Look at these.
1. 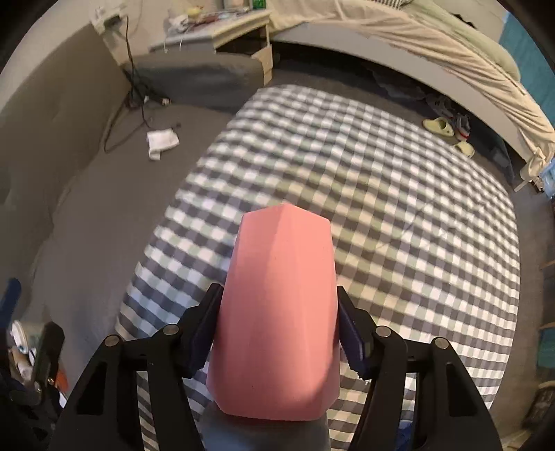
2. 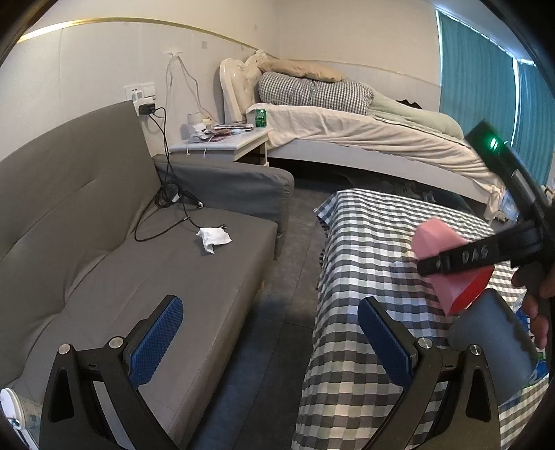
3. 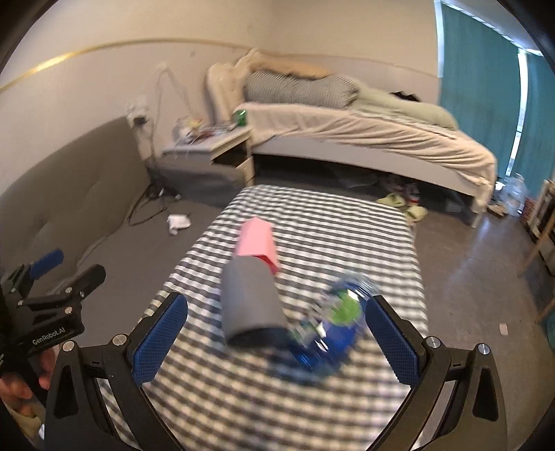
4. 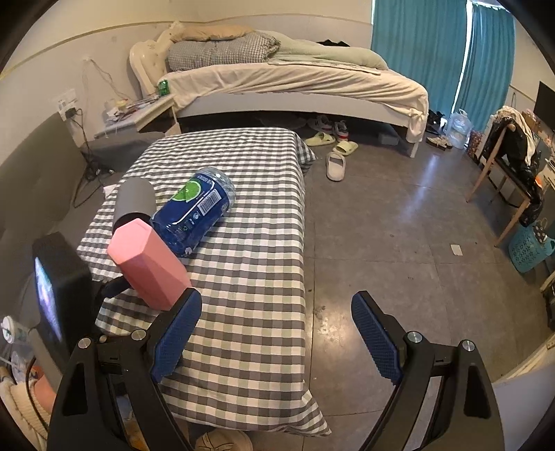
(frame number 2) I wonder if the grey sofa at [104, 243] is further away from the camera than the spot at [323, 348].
yes

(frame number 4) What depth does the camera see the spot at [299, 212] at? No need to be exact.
It's 315 millimeters away.

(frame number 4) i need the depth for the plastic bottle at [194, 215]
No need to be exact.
237 millimeters from the camera.

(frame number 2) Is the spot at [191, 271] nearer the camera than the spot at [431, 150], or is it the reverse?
It looks like the spot at [191, 271] is nearer.

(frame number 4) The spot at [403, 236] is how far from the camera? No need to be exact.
Its depth is about 929 millimeters.

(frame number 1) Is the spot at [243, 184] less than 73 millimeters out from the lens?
no

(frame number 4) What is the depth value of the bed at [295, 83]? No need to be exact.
It's roughly 1122 millimeters from the lens.

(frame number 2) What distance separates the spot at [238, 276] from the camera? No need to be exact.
489 millimeters, roughly.

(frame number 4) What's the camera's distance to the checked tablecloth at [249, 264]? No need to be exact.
Maybe 256 millimeters.

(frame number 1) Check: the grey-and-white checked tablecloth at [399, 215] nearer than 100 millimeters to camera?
no

